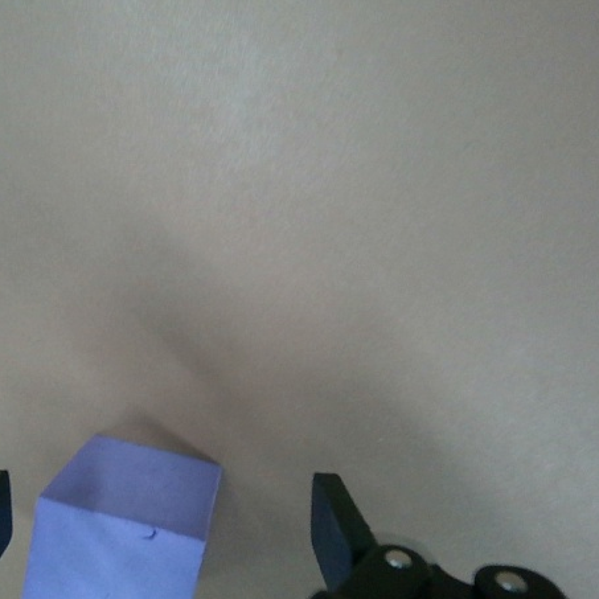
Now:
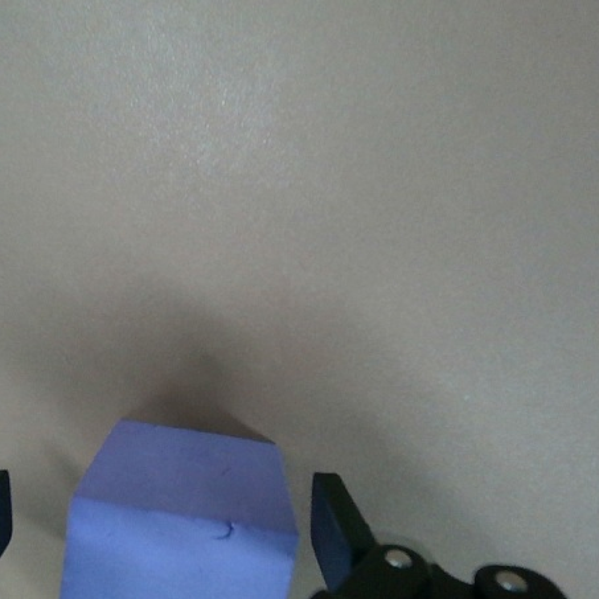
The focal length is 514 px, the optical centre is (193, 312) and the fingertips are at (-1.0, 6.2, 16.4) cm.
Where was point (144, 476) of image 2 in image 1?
[99, 484]
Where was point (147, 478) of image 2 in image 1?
[101, 485]
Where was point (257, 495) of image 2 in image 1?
[184, 505]
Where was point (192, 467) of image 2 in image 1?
[141, 479]
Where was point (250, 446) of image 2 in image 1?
[195, 465]
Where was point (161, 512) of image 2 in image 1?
[103, 514]
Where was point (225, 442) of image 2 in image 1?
[176, 460]
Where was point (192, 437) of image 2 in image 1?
[150, 454]
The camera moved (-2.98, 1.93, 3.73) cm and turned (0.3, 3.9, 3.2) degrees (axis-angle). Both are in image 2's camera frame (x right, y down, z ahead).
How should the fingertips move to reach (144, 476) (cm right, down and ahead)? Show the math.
In image 1: (99, 484)
Lens distortion: small
Corrected for the turn = (99, 484) rotated by (-0.3, -3.9, -3.2) degrees = (72, 496)
Shift in x = 72 - 144 = -72 px
Pixels from centre = 72 - 193 = -121 px
Depth = (focal length · move right - pixels from centre · move ahead) / shift = (514 · (-2.98) - (-121) · 3.73) / (-72) = (-1531.72 - (-451.33)) / (-72) = -1080.39 / (-72) = 15.0 cm
Right of the camera = (x - centre x) · depth / focal length = (144 - 193) · 15.0 / 514 = -1.4 cm
Down from the camera = (y - centre y) · depth / focal length = (476 - 312) · 15.0 / 514 = 4.8 cm
From the fingertips = (right, down, depth) - fingertips = (-1.4, 4.8, 15.0) - (-1.0, 6.2, 16.4) = (-0.4, -1.4, -1.4) cm
Between the fingers? maybe
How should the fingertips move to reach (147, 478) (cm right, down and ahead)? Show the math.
In image 1: (101, 485)
Lens distortion: small
Corrected for the turn = (101, 485) rotated by (-0.3, -3.9, -3.2) degrees = (74, 496)
Shift in x = 74 - 147 = -73 px
Pixels from centre = 74 - 193 = -119 px
Depth = (focal length · move right - pixels from centre · move ahead) / shift = (514 · (-2.98) - (-119) · 3.73) / (-73) = (-1531.72 - (-443.87)) / (-73) = -1087.85 / (-73) = 14.9 cm
Right of the camera = (x - centre x) · depth / focal length = (147 - 193) · 14.9 / 514 = -1.3 cm
Down from the camera = (y - centre y) · depth / focal length = (478 - 312) · 14.9 / 514 = 4.8 cm
From the fingertips = (right, down, depth) - fingertips = (-1.3, 4.8, 14.9) - (-1.0, 6.2, 16.4) = (-0.3, -1.4, -1.5) cm
Between the fingers? maybe
